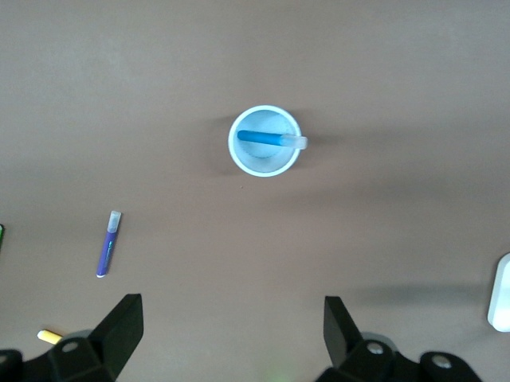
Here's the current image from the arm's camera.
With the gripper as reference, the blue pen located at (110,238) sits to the left.
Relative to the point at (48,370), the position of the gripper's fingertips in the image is higher.
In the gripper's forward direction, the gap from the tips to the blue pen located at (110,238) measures 36 cm.
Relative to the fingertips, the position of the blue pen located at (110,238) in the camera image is higher.
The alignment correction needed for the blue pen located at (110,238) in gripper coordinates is 24 cm to the left and 6 cm down.
